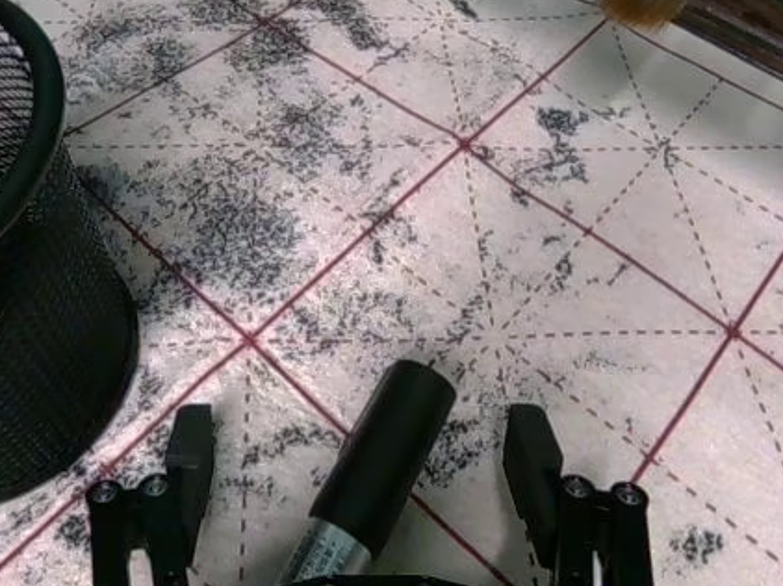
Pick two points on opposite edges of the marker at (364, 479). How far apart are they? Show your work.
Real size ≈ 1.8 cm
Edge pixels: (335, 465), (405, 500)
Size in pixels = √((405 − 335)² + (500 − 465)²) = 78 px
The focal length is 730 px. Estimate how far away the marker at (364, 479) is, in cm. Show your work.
Depth = focal length × real size ÷ size in pixels = 730 × 1.8 ÷ 78 = 16.8 cm
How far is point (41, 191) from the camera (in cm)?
13.3
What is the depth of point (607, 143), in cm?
25.4
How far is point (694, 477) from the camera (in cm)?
18.6
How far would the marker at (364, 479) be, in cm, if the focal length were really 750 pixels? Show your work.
Depth = focal length × real size ÷ size in pixels = 750 × 1.8 ÷ 78 = 17.3 cm
